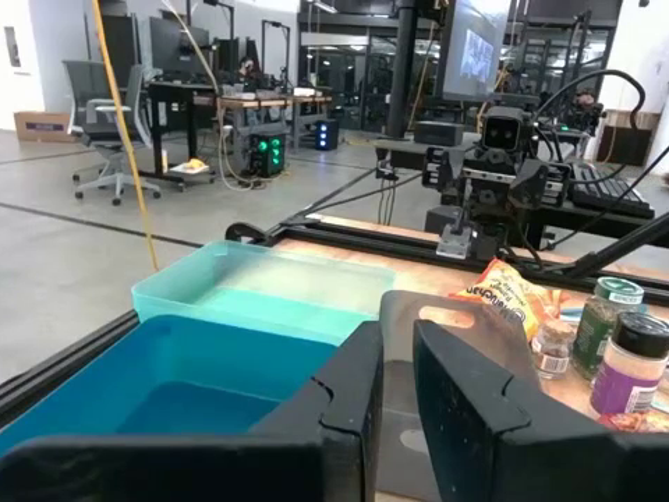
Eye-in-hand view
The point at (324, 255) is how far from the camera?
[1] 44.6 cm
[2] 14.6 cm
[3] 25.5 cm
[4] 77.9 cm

4

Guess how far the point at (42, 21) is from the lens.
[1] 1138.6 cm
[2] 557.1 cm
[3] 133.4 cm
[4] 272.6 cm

2

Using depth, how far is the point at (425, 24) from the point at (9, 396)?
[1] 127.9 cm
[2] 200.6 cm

1

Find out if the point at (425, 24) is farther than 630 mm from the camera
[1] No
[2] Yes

2

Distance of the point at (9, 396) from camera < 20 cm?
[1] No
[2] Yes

1

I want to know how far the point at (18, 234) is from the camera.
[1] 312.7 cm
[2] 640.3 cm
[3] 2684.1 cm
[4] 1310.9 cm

1

